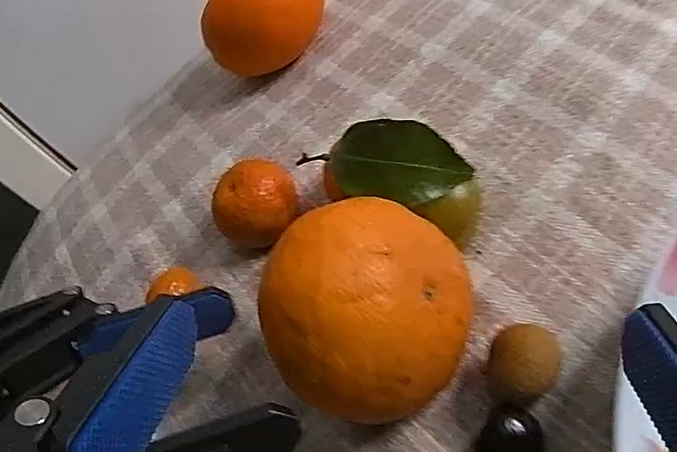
Measured across, the large orange at [364, 292] comes to 6cm.
When the large orange at [364, 292] and the green fruit at [453, 211] are compared by camera distance, the farther is the green fruit.
The Euclidean distance from the large orange at [364, 292] to the green fruit at [453, 211] measures 6cm.
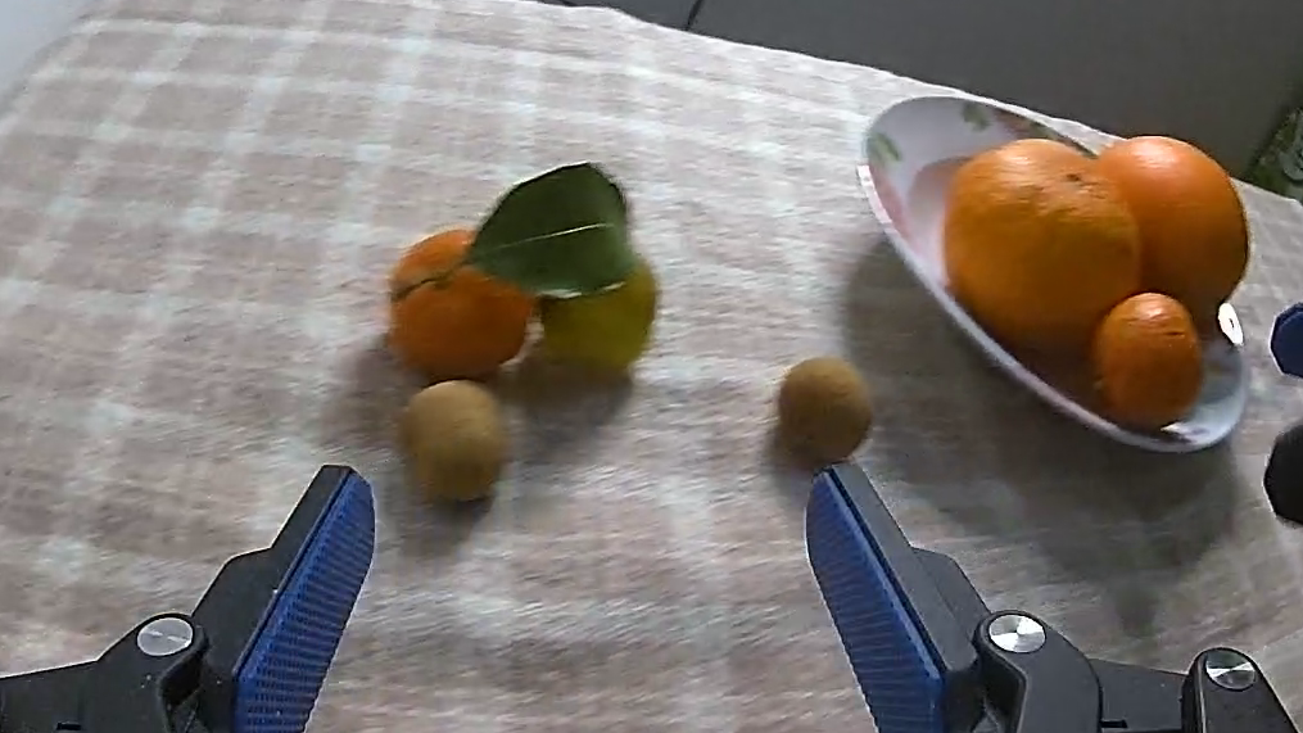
Measured across, the green leaf at [552, 238] comes to 3cm.
The Euclidean distance from the small brown round fruit at [823, 401] to the green leaf at [552, 238] measures 8cm.
